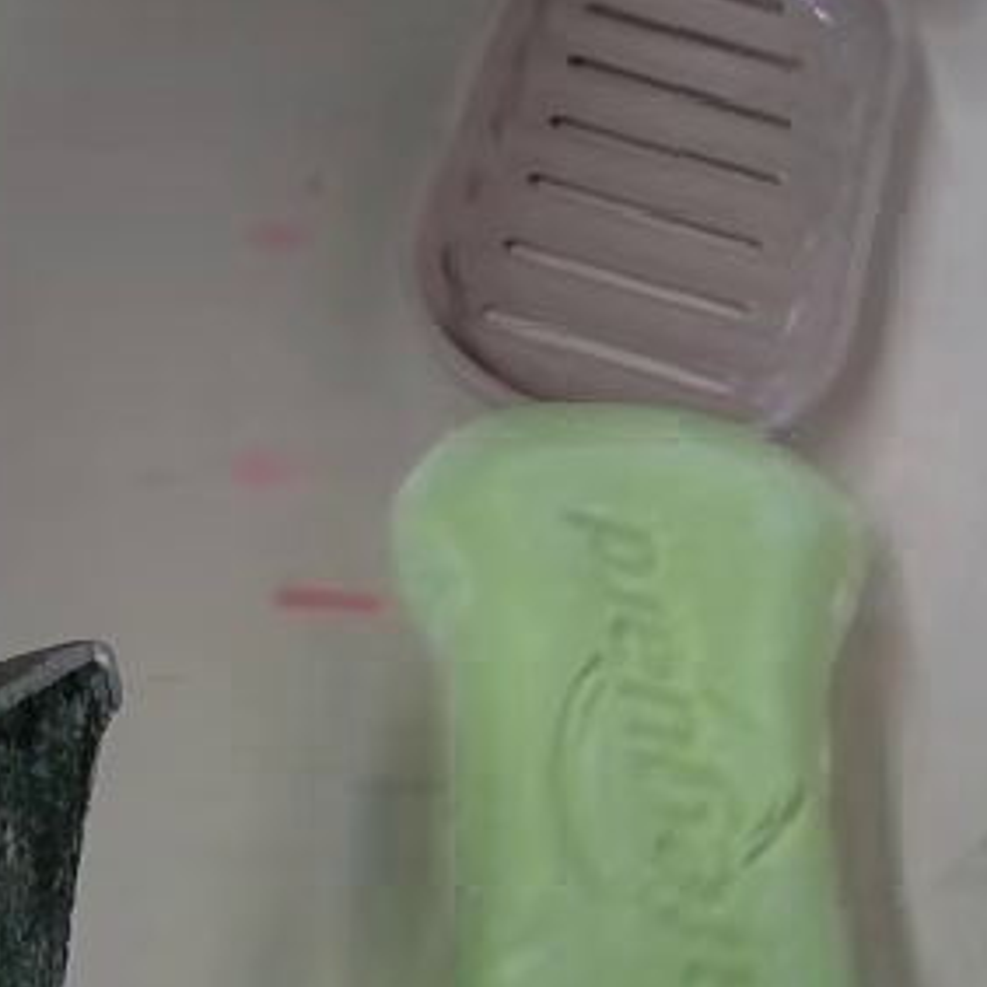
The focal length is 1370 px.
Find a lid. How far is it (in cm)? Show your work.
Pixel: (652, 211)
Edge pixels: (467, 101), (887, 221)
Size in pixels = sqrt((887 - 467)^2 + (221 - 101)^2) = 437 px
Real size ≈ 6.3 cm
Depth = focal length * real size / size in pixels = 1370 * 6.3 / 437 = 19.8 cm
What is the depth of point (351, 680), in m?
0.146
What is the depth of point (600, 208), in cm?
18.9
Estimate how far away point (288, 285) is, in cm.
17.3
